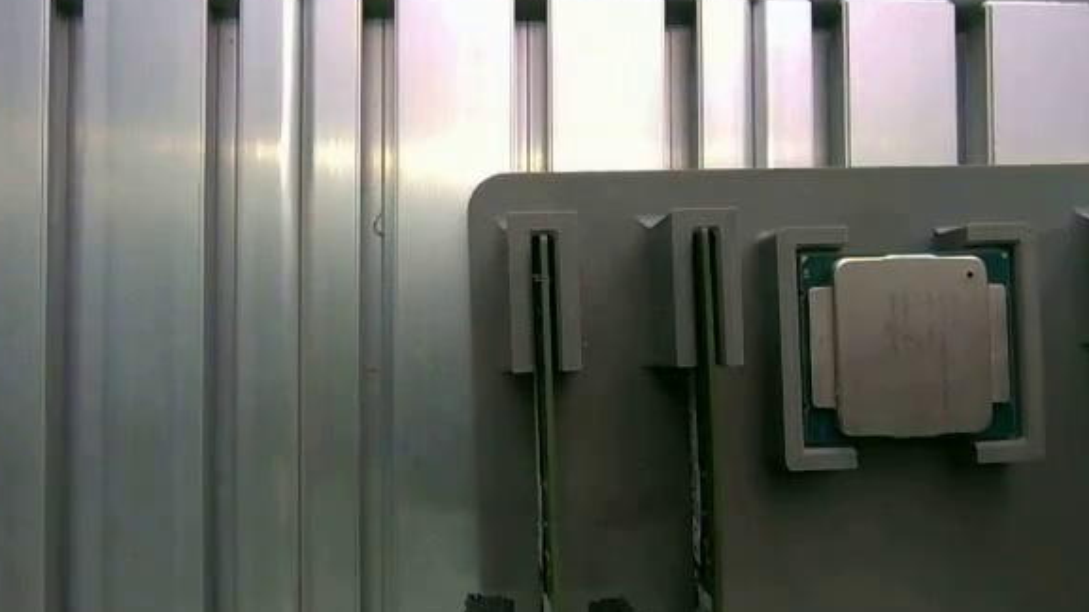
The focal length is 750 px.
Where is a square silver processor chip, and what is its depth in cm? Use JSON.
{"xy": [914, 314], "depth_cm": 17.5}
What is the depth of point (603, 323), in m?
0.18
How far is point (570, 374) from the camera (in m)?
0.18
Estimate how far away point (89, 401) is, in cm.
18.6
